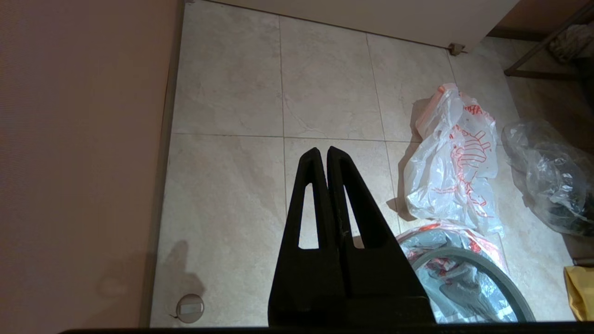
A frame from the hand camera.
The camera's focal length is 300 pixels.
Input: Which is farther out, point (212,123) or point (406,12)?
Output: Point (406,12)
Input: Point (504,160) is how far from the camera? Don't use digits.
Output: Ninety-six centimetres
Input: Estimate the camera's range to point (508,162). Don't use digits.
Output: Ninety-six centimetres
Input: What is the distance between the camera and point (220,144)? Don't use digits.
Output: Eighty-four centimetres
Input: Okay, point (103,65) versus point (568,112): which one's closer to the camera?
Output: Point (103,65)
